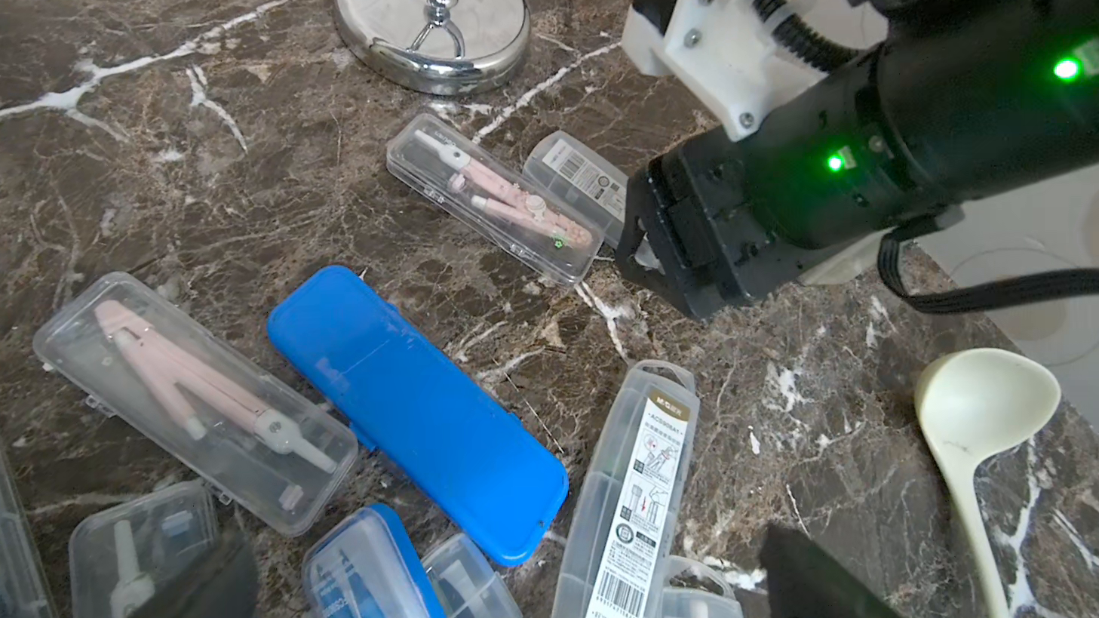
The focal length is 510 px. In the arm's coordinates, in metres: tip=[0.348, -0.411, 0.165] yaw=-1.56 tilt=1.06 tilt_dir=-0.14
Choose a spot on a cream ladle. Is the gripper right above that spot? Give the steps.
Cream ladle: at (973, 418)
Going straight down, the gripper lands at: (429, 587)
Offset right in the image ≈ 0.333 m
Offset up in the image ≈ 0.089 m
Image right, in the arm's axes = (cos(yaw), sin(yaw)) = (cos(-1.56), sin(-1.56)) = (0.011, -1.000)
Image up, in the arm's axes = (-sin(yaw), cos(yaw)) = (1.000, 0.011)
Move = offset right × image right + offset up × image up = 0.333 × (0.011, -1.000) + 0.089 × (1.000, 0.011) = (0.093, -0.332) m
Target = tip + move = (0.348, -0.411) + (0.093, -0.332) = (0.441, -0.743) m
Distance to move = √(0.093² + (-0.332)²) = 0.345 m
Lined up (within 0.02 m)? 0.345 ≥ 0.02, so no
